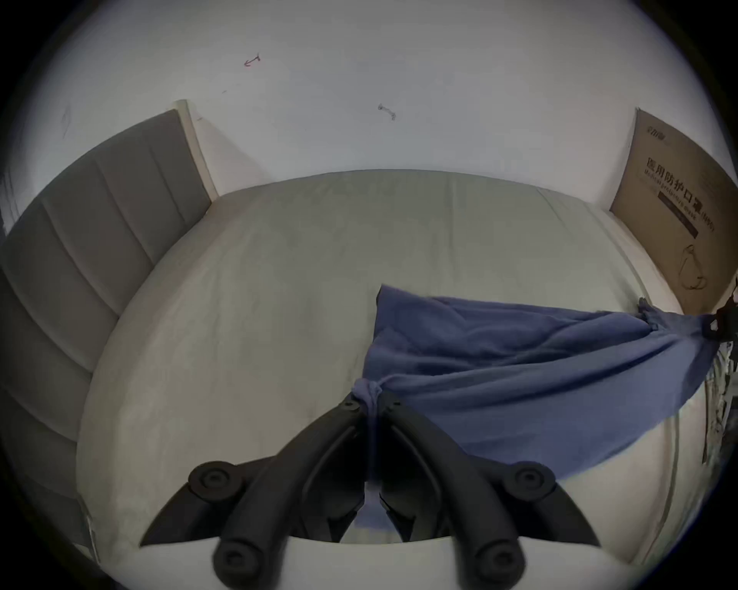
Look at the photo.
Operator: Which has more distance from the camera: the spot at <488, 289> or the spot at <195, 399>?
Robot: The spot at <488, 289>
Operator: Which of the spot at <281, 401> and the spot at <183, 272> is at the greater distance from the camera?
Robot: The spot at <183, 272>
Operator: From this vantage point, how far off is the spot at <537, 355>? In inches, please. A rough figure will do.
Robot: 7 inches
Operator: Which is more close to camera, the spot at <514, 267> or the spot at <550, 299>?
Robot: The spot at <550, 299>
Operator: Work out how far the spot at <195, 399> is from the spot at <183, 272>. In inches, please. A rough figure will do.
Robot: 11 inches
